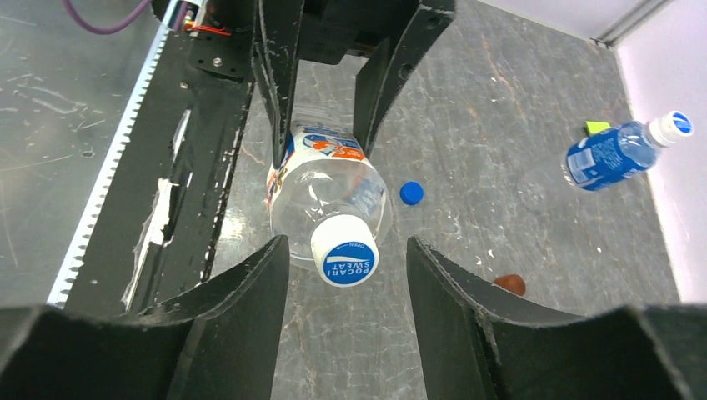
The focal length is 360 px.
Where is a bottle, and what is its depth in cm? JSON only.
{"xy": [617, 153], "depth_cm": 39.7}
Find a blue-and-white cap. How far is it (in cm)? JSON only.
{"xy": [669, 128], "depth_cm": 36.0}
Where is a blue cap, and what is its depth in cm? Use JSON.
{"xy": [411, 191], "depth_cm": 47.4}
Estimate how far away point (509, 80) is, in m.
0.63
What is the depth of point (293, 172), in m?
0.19
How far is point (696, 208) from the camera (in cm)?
59.6
